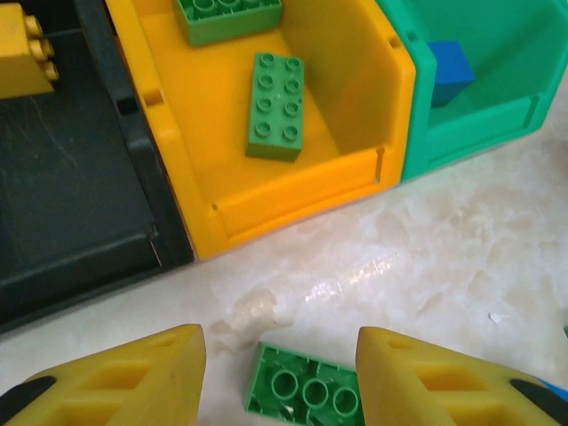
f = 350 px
If a robot asked for the rightmost of the long green lego seen at (277, 106) and the yellow-orange lego seen at (28, 73) picked the long green lego seen at (277, 106), did it make a mistake?
No
Which is horizontally closer to the right edge of the image, the long green lego seen at (277, 106) or the yellow-orange lego seen at (28, 73)?
The long green lego
